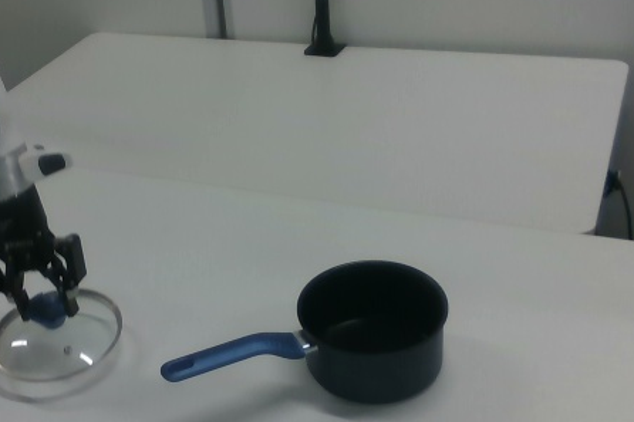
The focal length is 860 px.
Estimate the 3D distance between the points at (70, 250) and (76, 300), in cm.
7.8
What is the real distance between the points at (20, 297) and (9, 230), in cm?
11.6
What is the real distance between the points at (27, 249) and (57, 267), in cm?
4.4
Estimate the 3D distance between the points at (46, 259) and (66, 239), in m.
0.036
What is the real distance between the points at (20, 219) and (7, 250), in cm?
6.3
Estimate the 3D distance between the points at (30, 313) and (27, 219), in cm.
15.0
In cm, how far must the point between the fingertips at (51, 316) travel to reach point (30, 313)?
3.0
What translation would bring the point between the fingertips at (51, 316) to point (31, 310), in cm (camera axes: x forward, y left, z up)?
1.3, 2.8, 0.6
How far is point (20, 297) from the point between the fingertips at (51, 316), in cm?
4.5
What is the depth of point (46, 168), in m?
1.004
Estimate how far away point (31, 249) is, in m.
1.032
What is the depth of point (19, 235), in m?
1.003
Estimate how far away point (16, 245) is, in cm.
103.6
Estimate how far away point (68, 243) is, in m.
1.018
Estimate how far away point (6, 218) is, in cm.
99.4
